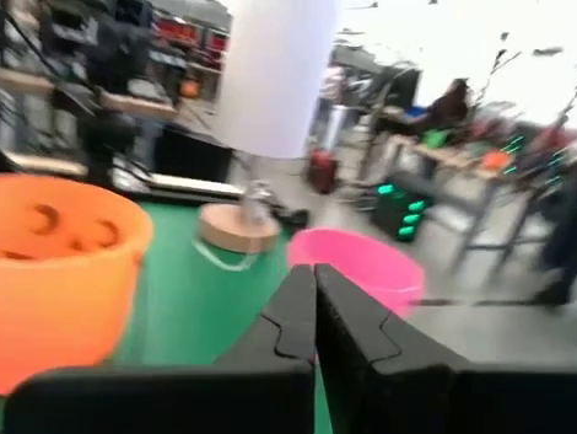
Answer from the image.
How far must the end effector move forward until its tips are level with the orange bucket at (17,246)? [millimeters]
about 265 mm
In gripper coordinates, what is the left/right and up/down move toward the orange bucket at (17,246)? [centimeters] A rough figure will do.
26 cm to the left; 11 cm down
